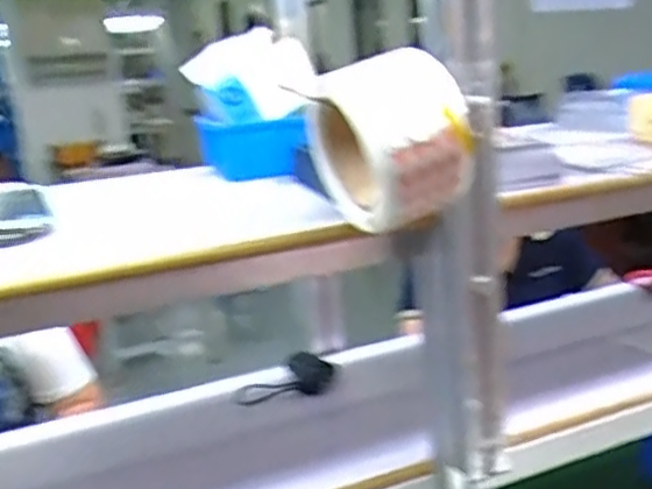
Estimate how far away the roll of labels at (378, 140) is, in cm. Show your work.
Edges: (389, 50), (389, 231)
Actual span ≈ 13.6 cm
Span in pixels = 231 − 50 = 181 px
Focal length ≈ 750 px
Distance from the camera = focal length × actual span / span in pixels = 750 × 13.6 / 181 = 56.4 cm
